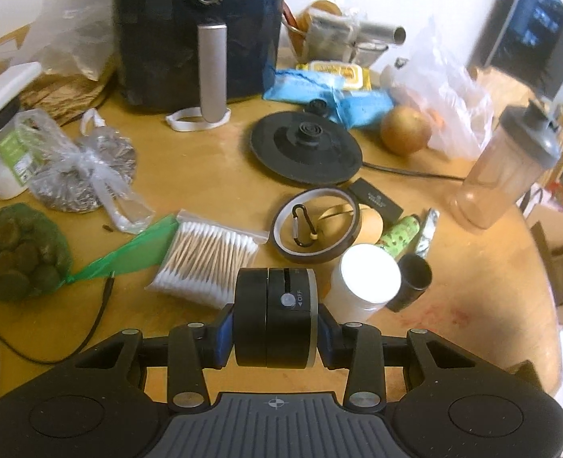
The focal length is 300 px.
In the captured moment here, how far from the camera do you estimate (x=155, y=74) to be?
1.042ft

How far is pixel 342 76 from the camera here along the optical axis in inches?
16.80

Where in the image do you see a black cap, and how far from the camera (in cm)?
[413, 282], 22.9 cm

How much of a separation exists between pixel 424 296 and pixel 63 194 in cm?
38.6

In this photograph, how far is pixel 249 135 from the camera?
1.189 feet

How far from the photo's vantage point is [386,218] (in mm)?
295

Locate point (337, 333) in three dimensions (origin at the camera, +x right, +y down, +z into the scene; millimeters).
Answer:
(20, 38, 101)

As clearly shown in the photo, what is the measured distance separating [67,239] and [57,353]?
0.12 metres

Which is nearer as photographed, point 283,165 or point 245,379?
point 245,379

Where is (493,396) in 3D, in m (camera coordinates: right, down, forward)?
(0.052, 0.040, 0.049)

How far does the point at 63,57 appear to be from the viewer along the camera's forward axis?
11.25 inches

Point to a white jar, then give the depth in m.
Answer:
[363,284], 0.198 m

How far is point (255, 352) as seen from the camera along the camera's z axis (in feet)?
0.39

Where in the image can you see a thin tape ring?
[314, 226]

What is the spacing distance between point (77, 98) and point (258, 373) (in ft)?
1.53

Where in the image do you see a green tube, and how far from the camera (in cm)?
[397, 236], 27.8 cm

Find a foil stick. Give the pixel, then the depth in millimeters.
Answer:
(427, 232), 301 millimeters

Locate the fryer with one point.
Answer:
(198, 39)

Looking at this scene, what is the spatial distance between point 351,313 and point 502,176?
0.23 m

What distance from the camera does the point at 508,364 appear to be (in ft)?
0.74

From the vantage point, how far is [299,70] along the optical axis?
430mm

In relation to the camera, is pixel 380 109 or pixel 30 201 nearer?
pixel 30 201

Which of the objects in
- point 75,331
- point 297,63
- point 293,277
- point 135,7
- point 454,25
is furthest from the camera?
point 454,25
